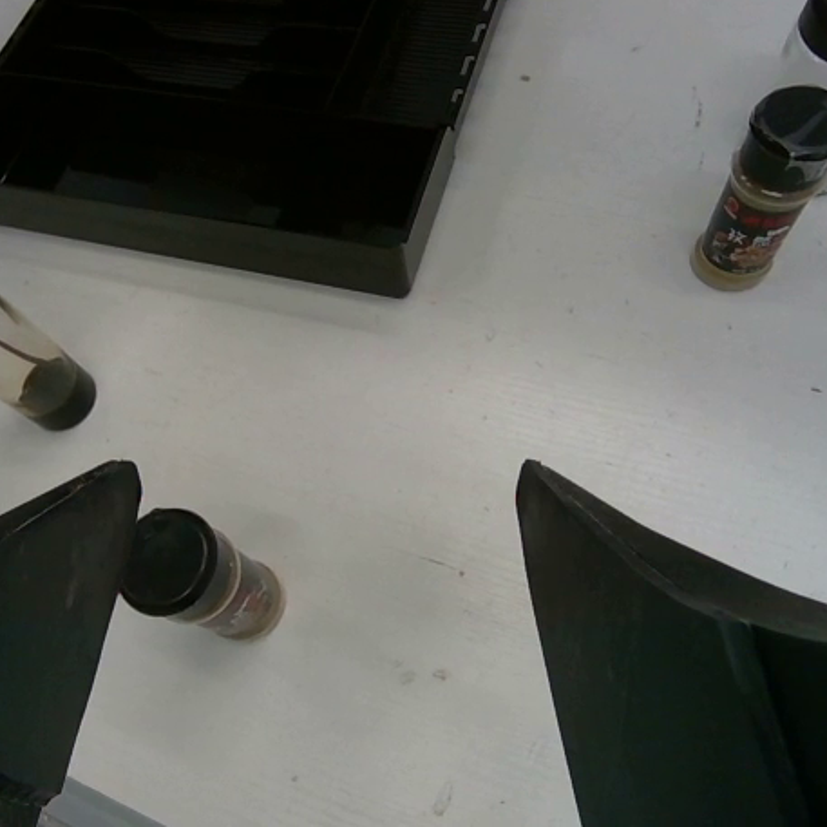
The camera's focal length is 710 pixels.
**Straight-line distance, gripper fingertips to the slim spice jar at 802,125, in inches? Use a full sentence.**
The distance from the fingertips to the slim spice jar at 802,125 is 10.9 inches.

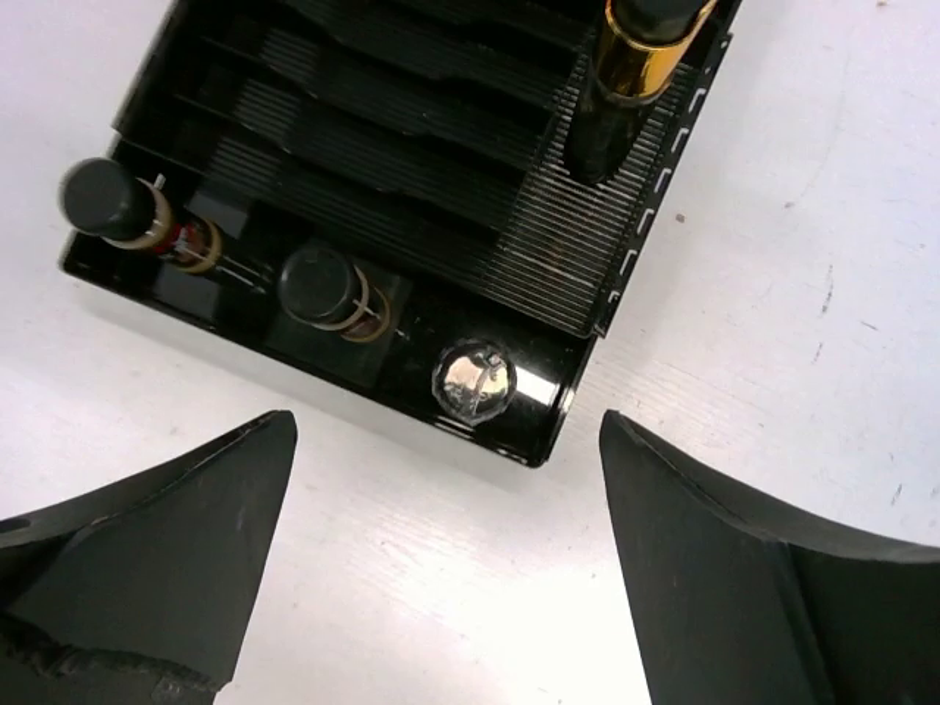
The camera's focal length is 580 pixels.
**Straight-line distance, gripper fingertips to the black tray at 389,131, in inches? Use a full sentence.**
The distance from the fingertips to the black tray at 389,131 is 11.5 inches.

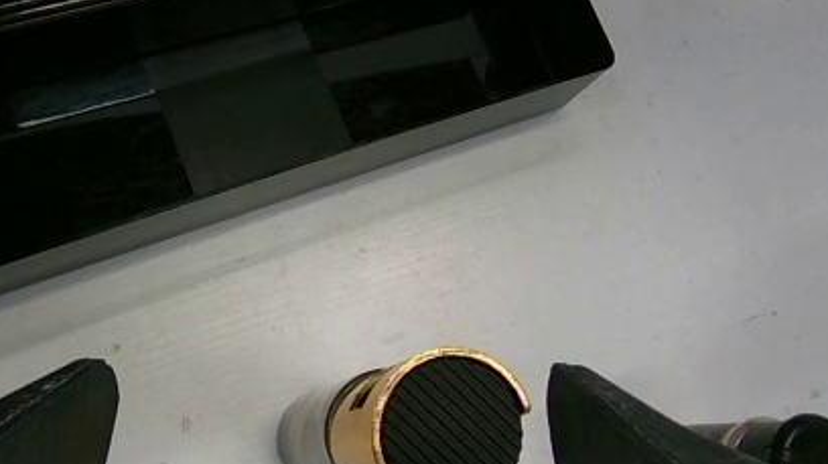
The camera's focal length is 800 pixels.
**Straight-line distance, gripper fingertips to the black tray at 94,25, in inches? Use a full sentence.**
The distance from the fingertips to the black tray at 94,25 is 9.5 inches.

